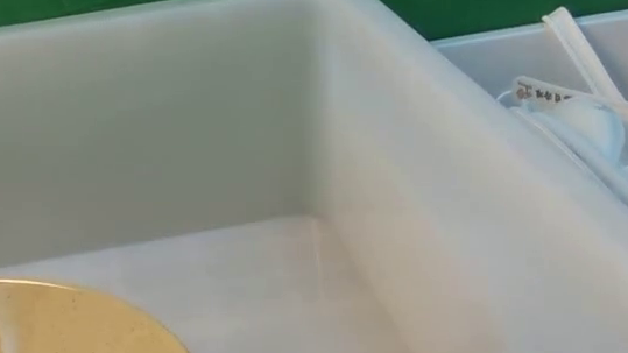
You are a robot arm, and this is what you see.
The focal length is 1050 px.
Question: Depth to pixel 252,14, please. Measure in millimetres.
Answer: Around 638 mm

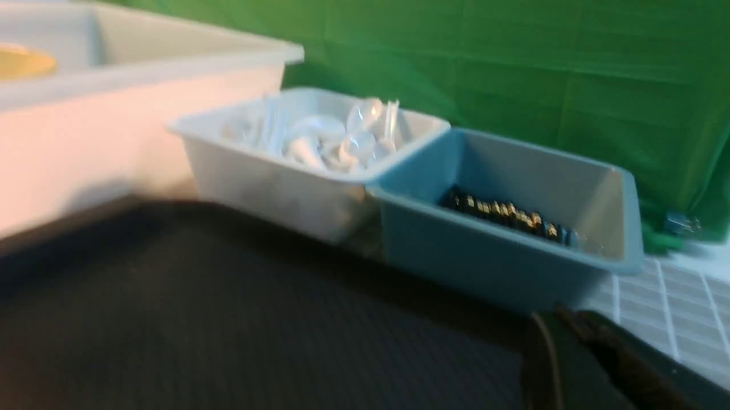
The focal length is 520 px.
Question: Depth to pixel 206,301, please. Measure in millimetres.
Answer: Around 377 mm

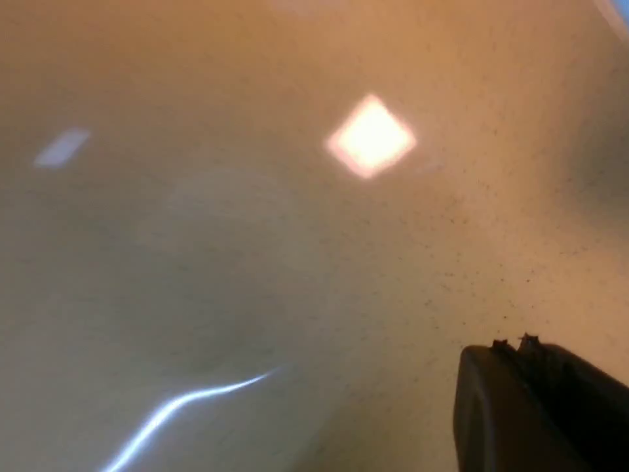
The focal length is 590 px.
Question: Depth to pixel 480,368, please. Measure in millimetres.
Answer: Around 111 mm

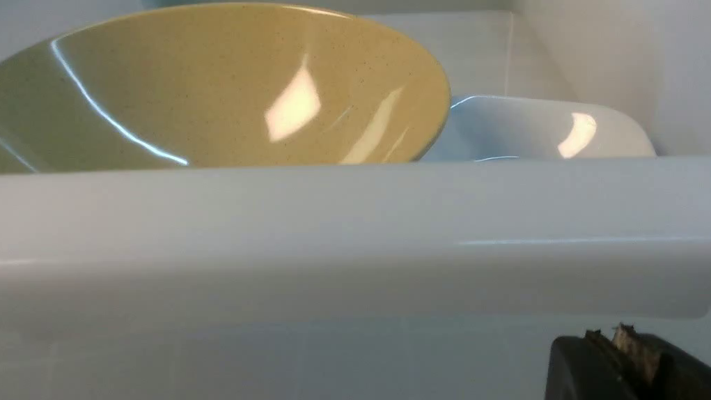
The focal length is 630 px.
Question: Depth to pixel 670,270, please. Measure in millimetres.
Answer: Around 139 mm

